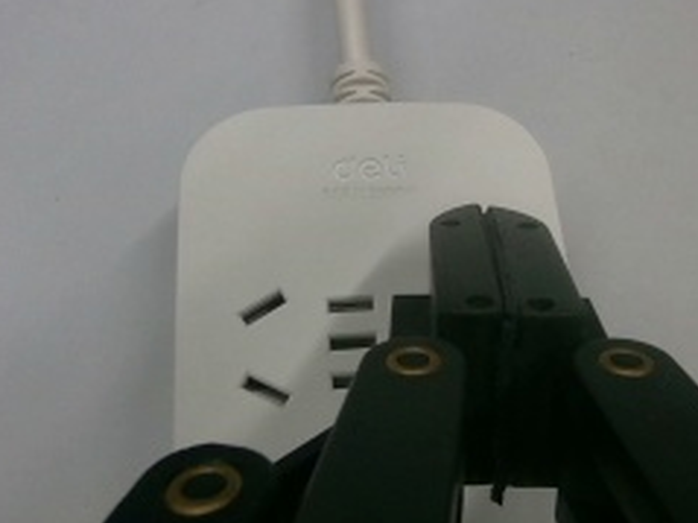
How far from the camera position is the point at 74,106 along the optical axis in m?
0.163

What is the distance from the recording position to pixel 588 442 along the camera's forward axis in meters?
0.069

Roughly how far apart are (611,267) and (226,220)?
0.088 meters

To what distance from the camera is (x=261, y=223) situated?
116 millimetres

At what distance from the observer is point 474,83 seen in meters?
0.165

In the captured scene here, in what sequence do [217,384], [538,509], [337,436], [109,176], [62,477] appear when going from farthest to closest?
1. [109,176]
2. [62,477]
3. [217,384]
4. [538,509]
5. [337,436]

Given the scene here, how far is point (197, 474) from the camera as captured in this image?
2.58 inches

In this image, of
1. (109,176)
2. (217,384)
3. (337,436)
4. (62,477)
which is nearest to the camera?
(337,436)

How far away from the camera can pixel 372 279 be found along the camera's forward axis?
11.2cm

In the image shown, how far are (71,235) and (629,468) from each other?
12.9cm

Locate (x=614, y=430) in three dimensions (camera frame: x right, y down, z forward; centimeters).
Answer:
(2.7, 1.7, 6.1)

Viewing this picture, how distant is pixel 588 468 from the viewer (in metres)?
0.070

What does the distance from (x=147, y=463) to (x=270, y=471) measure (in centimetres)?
7.5

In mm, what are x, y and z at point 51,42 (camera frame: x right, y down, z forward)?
(-72, -54, 170)

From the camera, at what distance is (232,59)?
0.168 m

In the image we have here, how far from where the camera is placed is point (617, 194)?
15.2cm

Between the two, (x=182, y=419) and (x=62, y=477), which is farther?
(x=62, y=477)

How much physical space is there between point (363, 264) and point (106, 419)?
0.207ft

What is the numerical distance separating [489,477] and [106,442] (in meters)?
0.083

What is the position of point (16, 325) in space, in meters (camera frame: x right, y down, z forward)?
(-0.068, 0.014, 0.142)

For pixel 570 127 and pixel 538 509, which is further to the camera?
pixel 570 127

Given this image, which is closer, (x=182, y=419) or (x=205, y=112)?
(x=182, y=419)
